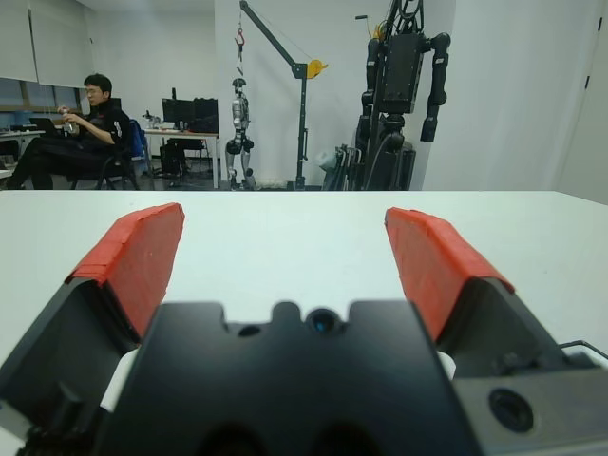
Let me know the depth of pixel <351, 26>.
The range from the camera to pixel <351, 26> is 263.2cm.
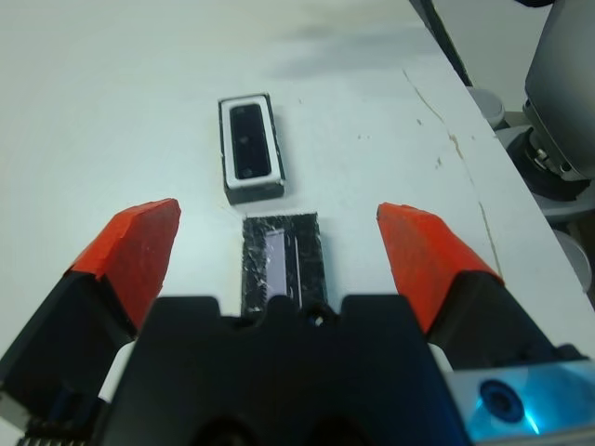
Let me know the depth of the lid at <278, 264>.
The range from the camera to the lid at <278, 264> is 18.9cm.
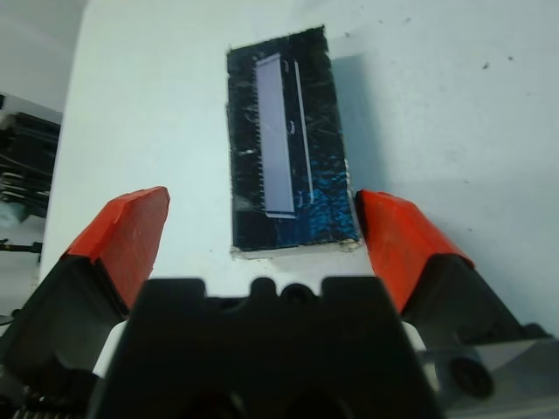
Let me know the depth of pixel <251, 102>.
The range from the camera to pixel <251, 102> is 14.9cm.
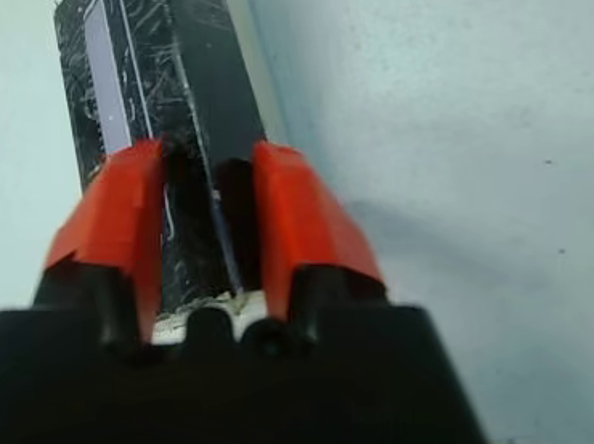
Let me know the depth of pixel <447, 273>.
The range from the camera to pixel <447, 273> is 13.1cm.
